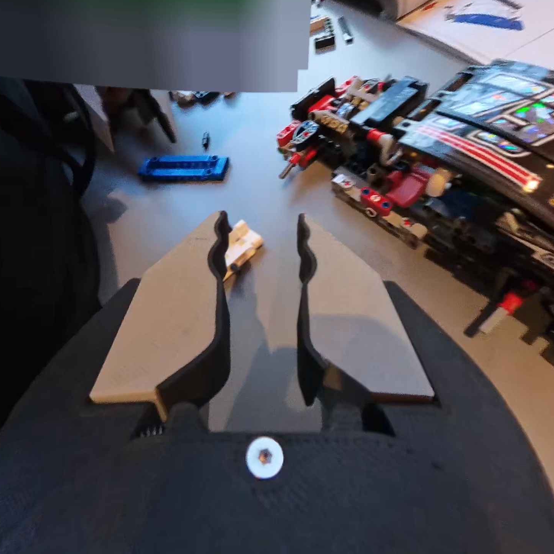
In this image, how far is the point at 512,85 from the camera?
0.143 metres

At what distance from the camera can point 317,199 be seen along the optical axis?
0.227 metres

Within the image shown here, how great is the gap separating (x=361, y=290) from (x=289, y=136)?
17.5 cm

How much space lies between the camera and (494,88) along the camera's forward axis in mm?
145

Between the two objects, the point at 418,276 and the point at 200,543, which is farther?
the point at 418,276

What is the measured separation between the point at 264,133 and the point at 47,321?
9.02 inches

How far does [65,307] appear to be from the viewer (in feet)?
0.738

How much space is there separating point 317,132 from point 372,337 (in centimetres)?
18.8

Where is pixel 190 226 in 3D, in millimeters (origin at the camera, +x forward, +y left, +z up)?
(244, 70, 44)

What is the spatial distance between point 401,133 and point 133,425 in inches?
6.52

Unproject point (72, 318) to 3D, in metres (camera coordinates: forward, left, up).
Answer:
(0.228, 0.153, -0.028)

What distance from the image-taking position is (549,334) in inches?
6.32

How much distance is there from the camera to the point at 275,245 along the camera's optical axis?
0.219 metres

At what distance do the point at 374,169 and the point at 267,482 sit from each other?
0.197 metres

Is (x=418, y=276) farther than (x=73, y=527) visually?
Yes

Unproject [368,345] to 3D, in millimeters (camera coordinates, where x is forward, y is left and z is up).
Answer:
(77, -22, -15)

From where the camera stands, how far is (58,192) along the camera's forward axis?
226mm

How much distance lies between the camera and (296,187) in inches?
9.32

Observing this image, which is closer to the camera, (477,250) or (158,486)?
(158,486)

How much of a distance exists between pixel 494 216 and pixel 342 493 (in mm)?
129

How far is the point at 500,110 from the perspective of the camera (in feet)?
0.456
